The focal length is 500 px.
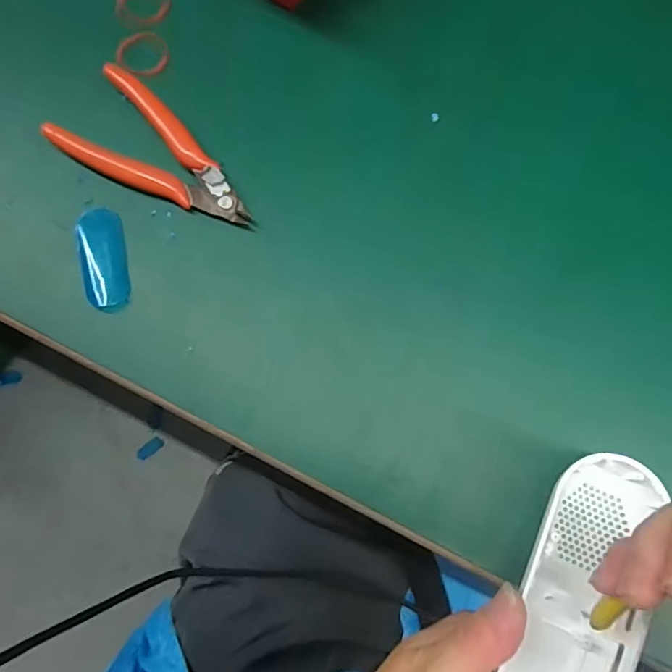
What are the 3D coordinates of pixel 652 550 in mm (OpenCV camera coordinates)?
(109, 74, 174)

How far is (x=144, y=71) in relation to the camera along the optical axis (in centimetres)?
28.5

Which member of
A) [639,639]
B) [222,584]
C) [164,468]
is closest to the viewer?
[639,639]

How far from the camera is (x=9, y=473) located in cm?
103.7

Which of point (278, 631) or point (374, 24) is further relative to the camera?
point (278, 631)

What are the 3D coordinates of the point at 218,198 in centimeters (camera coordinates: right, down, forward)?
(-6.3, -7.3, 27.0)

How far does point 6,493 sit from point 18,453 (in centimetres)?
8.7

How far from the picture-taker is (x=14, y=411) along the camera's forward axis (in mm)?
1046

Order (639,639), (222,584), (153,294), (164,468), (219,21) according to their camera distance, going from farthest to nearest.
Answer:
(164,468)
(222,584)
(219,21)
(153,294)
(639,639)

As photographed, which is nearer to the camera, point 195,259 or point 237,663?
point 195,259

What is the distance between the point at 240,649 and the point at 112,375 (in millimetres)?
247

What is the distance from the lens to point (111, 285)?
0.885 feet

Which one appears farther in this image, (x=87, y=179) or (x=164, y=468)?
(x=164, y=468)

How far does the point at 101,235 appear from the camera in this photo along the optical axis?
27.7 cm

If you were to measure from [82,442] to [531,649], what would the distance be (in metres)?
0.988

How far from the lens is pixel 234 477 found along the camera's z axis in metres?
0.434

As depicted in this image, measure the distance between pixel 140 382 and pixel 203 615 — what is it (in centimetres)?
25.5

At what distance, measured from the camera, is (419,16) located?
0.304 meters

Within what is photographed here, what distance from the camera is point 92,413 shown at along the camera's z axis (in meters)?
1.019

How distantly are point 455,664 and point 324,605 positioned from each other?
0.207m

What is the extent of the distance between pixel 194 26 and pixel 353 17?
95mm

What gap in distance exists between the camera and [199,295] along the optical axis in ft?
0.885

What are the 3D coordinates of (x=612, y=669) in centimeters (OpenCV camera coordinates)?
(12.1, 14.6, 22.0)
